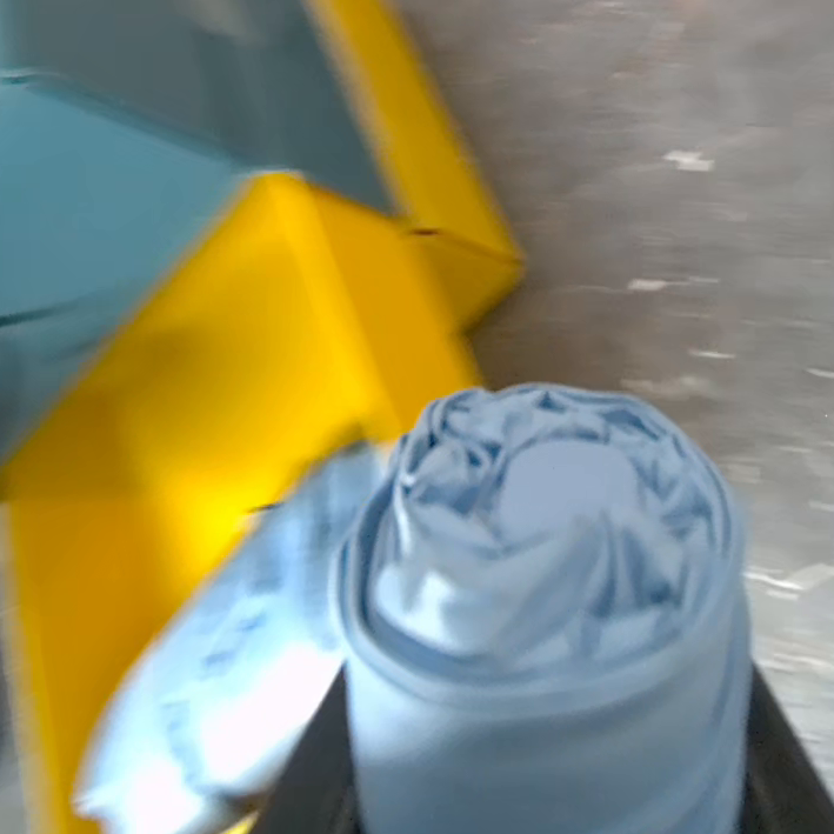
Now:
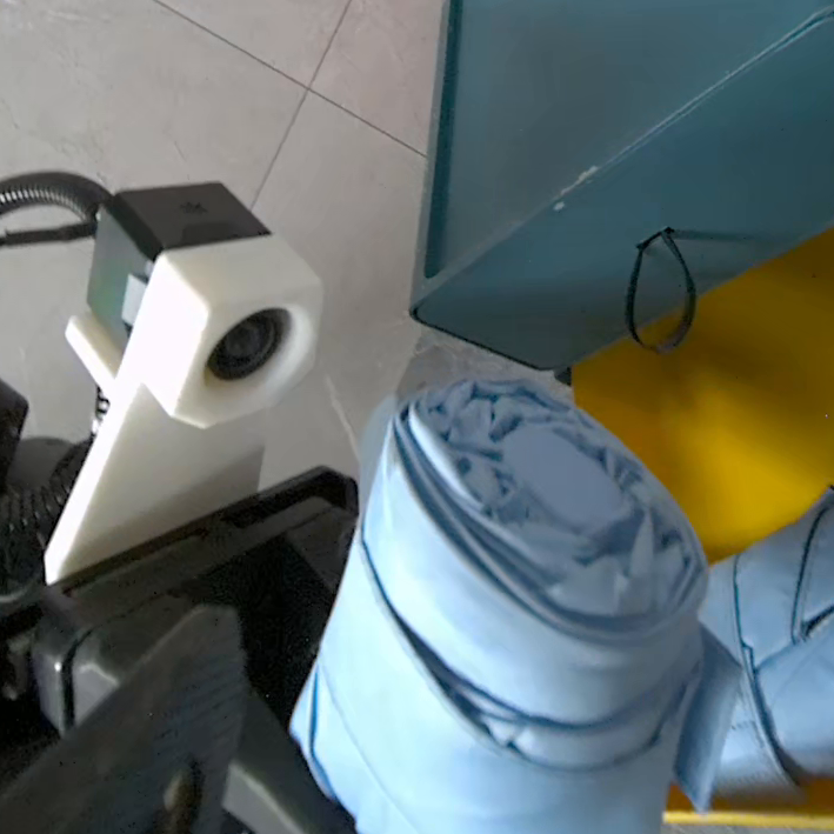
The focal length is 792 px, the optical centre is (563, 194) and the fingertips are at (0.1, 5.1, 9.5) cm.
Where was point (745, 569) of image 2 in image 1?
[178, 626]
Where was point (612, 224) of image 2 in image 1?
out of view
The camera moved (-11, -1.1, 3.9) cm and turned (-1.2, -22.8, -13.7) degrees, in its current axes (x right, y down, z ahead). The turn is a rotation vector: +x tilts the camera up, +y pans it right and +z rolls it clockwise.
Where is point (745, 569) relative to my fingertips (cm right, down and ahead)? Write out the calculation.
Match in image 1: (178, 626)
Lens distortion: small
Corrected for the turn = (178, 626) rotated by (1.2, 22.8, 13.7) degrees = (444, 500)
Parallax in x = 444 - 745 = -301 px
Pixels from centre = 444 - 563 = -119 px
Depth = (focal length · move right - pixels from centre · move ahead) / parallax = (792 · (-11) - (-119) · 3.9) / (-301) = (-8712 - (-464.1)) / (-301) = -8247.9 / (-301) = 27.4 cm
Right of the camera ≈ 6.3 cm
Down from the camera ≈ 12.1 cm
Offset = (right, down, depth) - fingertips = (6.3, 12.1, 27.4) - (0.1, 5.1, 9.5) = (6.2, 7.0, 17.9) cm
Between the fingers? no
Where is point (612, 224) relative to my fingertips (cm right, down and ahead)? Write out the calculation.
Match in image 1: out of view, so can't triangulate
Depth ≈ 26.1 cm
Right of the camera = (x - centre x) · depth / focal length = (612 - 563) · 26.1 / 792 = 1.6 cm
Down from the camera = (y - centre y) · depth / focal length = (224 - 194) · 26.1 / 792 = 1.0 cm
Offset = (right, down, depth) - fingertips = (1.6, 1.0, 26.1) - (0.1, 5.1, 9.5) = (1.5, -4.1, 16.6) cm
Between the fingers? no
